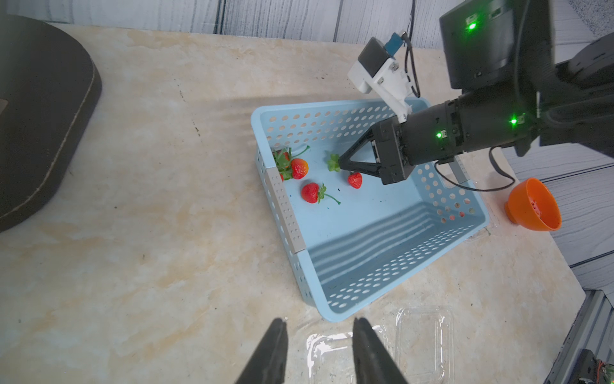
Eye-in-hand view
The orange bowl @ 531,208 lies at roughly 41.7 cm from the camera.
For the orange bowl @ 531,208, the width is 10.8 cm.
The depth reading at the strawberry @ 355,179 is 31.8 cm.
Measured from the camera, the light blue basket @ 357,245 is 30.0 cm away.
